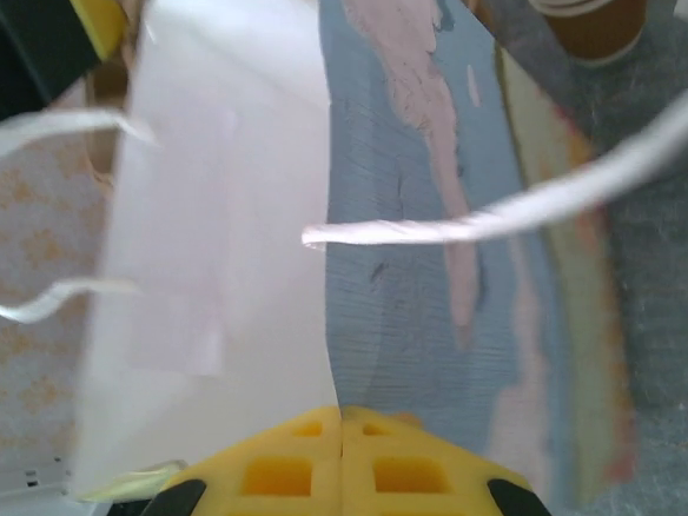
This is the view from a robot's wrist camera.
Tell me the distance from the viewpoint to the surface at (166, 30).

It's about 0.155 metres away.

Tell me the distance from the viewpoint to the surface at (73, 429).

It's about 0.739 metres away.

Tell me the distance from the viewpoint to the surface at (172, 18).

It's about 0.154 metres away.

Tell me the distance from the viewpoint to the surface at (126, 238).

It's about 0.159 metres away.

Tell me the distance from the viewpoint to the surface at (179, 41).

It's about 0.158 metres away.

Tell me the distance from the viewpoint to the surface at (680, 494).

It's about 0.306 metres away.

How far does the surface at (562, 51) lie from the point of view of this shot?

0.434 metres from the camera.

